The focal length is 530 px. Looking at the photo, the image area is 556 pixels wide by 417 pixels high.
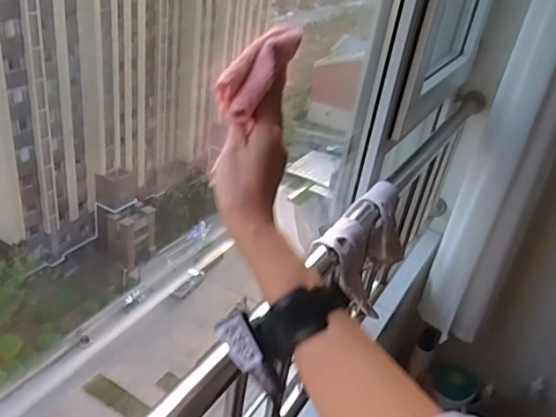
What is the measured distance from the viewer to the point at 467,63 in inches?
53.57

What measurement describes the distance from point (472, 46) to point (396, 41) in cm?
59.6

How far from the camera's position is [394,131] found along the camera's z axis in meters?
0.921

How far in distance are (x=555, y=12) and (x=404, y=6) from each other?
0.455 m

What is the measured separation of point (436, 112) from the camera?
1472mm

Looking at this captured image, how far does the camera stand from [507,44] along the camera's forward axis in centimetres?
136.2

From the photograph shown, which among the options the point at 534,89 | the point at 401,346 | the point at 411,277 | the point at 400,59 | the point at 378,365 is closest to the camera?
the point at 378,365

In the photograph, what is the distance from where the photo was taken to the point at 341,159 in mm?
938

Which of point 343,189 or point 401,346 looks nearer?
point 343,189

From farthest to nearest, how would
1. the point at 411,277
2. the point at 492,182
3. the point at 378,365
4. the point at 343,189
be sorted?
the point at 411,277 > the point at 492,182 > the point at 343,189 > the point at 378,365

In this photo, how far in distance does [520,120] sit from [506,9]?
1.120 feet

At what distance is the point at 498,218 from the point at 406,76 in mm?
596

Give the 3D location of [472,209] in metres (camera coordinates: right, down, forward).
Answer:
(0.484, 0.003, 1.340)

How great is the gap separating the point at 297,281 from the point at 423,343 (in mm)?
1487

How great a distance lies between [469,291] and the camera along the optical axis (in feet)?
4.598

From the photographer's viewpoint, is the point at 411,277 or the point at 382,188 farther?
the point at 411,277

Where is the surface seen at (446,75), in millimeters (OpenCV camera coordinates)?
(427, -338, 1366)

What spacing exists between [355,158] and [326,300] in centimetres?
55.8

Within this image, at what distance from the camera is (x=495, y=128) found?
1255mm

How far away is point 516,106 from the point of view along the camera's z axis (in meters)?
1.199

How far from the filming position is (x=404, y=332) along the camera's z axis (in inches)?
70.07

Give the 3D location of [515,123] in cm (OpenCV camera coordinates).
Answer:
(53.2, -18.9, 121.3)

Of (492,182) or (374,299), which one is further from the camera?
(492,182)
